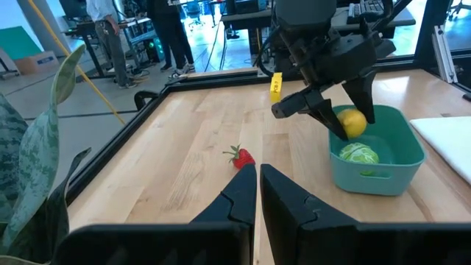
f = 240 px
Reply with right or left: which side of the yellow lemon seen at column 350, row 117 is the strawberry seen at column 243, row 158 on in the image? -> Left
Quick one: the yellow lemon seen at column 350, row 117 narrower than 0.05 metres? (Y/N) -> Y
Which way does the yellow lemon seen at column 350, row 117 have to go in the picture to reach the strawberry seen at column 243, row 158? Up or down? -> Down
